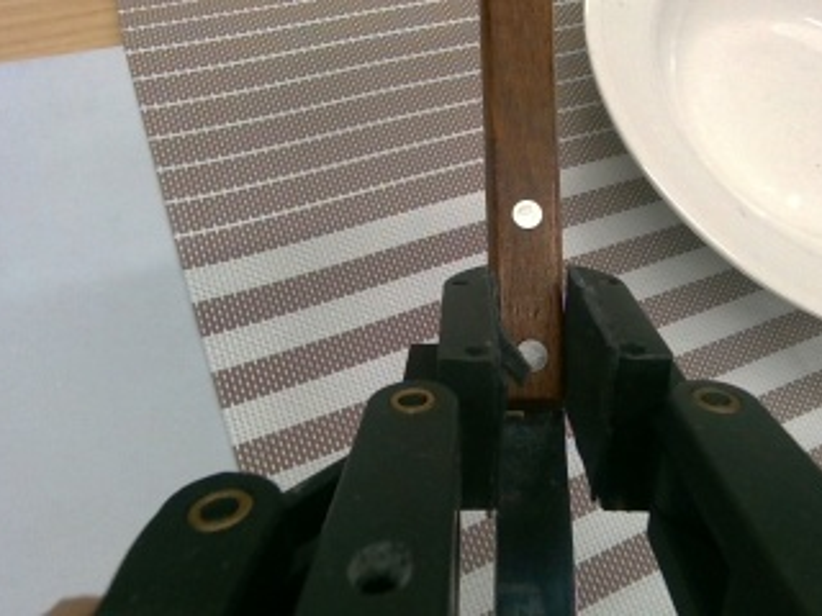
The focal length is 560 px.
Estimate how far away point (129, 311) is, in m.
0.17
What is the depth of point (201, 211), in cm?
18.0
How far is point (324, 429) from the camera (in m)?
0.17
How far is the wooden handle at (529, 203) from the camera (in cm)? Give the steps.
Real size: about 1.2 cm
Edge pixels: (489, 205), (556, 203)
Size in the image = sqrt((556 - 489)^2 + (205 - 203)^2) = 67 px
Distance from the camera = focal length * real size / size in the image = 560 * 1.2 / 67 = 10.0 cm
